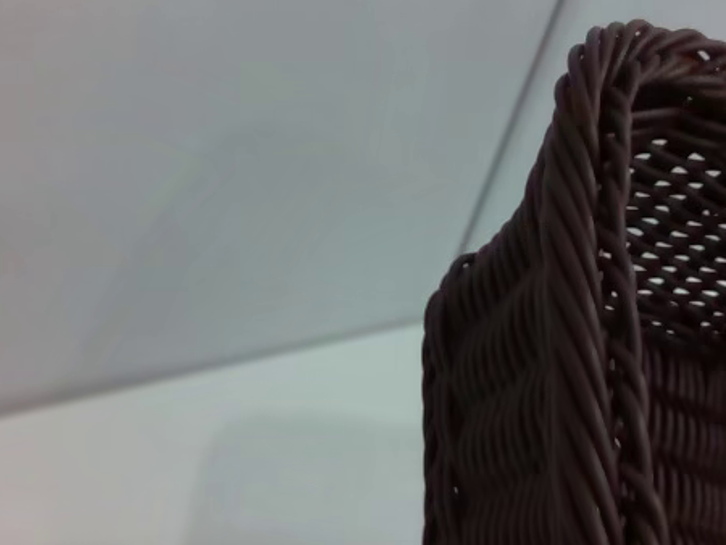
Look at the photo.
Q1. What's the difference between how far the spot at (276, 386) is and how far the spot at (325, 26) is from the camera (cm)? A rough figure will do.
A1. ~14 centimetres

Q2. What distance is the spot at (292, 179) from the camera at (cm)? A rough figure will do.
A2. ~45 centimetres

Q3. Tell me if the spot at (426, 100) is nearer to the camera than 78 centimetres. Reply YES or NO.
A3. YES

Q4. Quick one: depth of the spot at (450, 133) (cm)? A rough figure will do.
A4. ~48 centimetres

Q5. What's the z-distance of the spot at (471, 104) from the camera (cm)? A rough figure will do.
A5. ~47 centimetres

